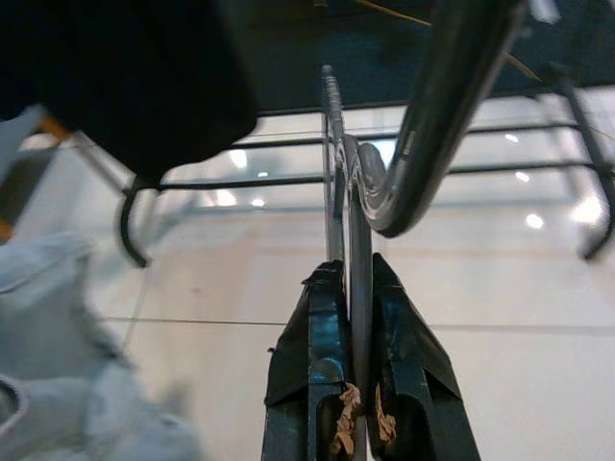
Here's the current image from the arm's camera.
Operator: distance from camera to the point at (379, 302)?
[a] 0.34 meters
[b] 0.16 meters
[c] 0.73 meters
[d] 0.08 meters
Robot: d
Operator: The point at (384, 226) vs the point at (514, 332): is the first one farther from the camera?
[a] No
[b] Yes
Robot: a
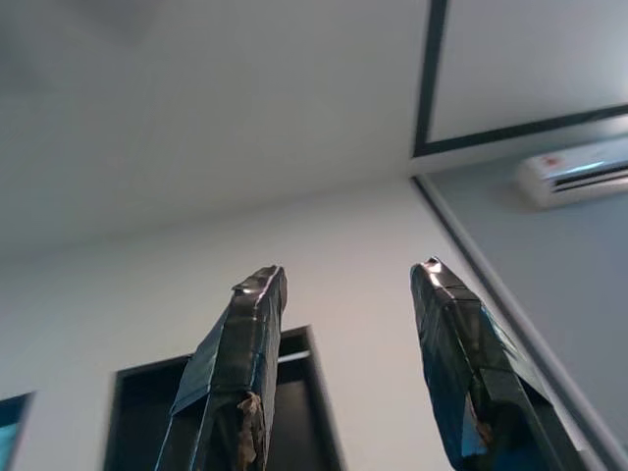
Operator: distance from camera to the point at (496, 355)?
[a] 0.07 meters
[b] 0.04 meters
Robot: a
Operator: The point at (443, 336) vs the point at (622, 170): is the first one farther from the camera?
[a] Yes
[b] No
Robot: b
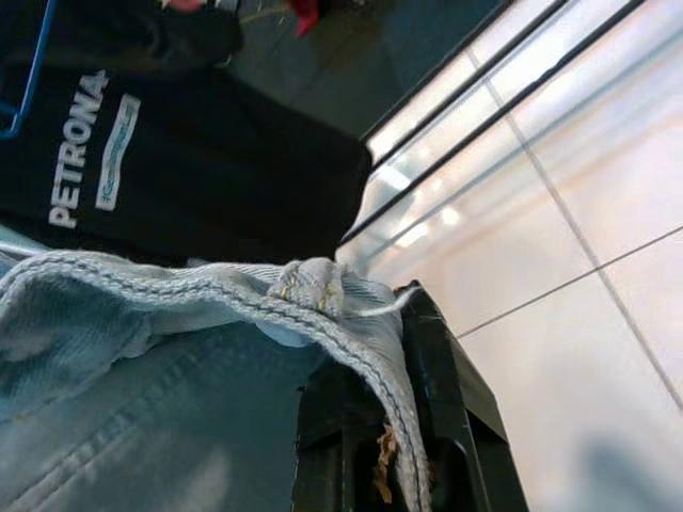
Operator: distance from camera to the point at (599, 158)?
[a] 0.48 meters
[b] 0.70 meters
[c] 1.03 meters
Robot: b
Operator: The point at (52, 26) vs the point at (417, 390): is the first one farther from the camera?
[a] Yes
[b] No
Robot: a
